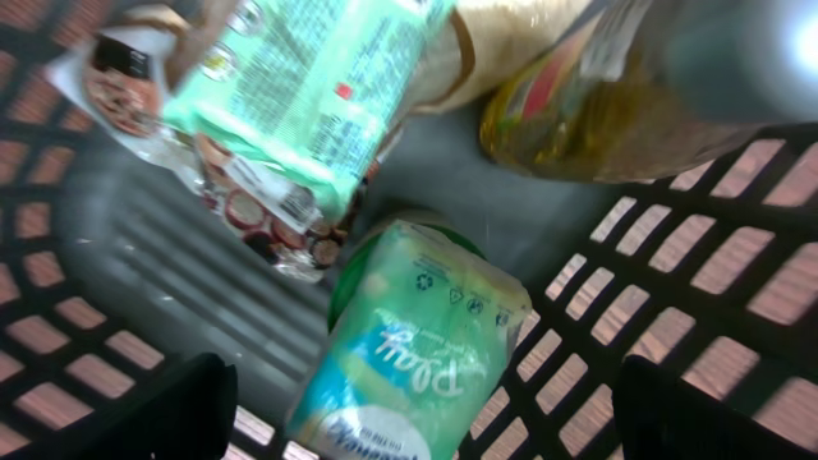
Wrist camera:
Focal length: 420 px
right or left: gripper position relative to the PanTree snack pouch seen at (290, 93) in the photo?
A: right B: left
A
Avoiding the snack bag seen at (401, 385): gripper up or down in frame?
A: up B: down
A
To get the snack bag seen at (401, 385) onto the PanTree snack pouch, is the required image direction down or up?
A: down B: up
B
